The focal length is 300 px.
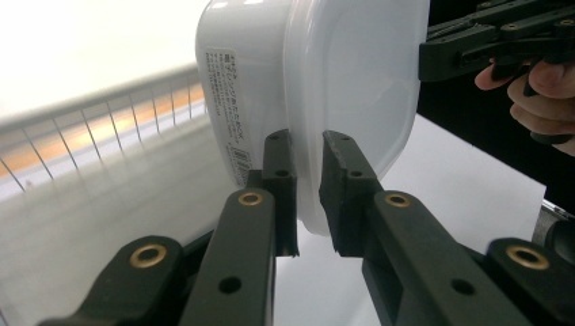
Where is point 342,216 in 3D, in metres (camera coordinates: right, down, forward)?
(0.016, 0.016, 0.086)

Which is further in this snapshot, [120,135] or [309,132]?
[120,135]

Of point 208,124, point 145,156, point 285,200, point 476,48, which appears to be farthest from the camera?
point 208,124

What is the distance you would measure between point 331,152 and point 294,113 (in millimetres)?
28

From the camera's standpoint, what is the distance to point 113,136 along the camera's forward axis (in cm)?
37.0

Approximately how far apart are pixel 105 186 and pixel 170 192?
6.8cm

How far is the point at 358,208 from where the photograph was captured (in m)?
0.085

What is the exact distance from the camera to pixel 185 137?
391 mm

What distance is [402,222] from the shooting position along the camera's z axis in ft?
0.219

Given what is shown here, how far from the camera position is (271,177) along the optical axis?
0.083 metres

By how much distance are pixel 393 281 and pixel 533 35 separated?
0.174 meters

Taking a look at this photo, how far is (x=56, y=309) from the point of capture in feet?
0.774

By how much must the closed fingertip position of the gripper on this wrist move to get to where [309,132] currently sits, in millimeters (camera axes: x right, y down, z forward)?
(-1, -15, 11)

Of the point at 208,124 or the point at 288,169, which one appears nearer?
the point at 288,169

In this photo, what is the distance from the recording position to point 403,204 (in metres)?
0.074

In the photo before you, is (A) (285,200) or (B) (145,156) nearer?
(A) (285,200)

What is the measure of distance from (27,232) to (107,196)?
71 millimetres

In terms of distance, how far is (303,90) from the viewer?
11.3cm

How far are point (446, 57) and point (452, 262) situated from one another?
155 mm

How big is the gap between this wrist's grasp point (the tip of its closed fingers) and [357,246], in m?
0.034

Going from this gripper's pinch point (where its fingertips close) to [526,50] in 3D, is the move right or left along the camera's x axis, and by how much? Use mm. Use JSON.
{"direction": "right", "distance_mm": 123}

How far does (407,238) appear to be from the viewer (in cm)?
6.1

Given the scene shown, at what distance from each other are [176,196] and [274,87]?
0.242m

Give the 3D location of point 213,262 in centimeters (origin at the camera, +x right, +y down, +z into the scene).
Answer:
(-1.4, 1.8, 5.5)

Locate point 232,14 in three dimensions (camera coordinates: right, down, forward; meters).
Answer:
(-0.026, -0.069, 0.137)

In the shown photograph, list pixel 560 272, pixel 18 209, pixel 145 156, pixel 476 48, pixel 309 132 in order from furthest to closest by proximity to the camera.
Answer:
pixel 145 156
pixel 18 209
pixel 476 48
pixel 309 132
pixel 560 272

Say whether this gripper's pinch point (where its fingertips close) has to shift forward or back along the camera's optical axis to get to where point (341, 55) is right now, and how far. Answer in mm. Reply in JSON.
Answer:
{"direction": "forward", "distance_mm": 23}
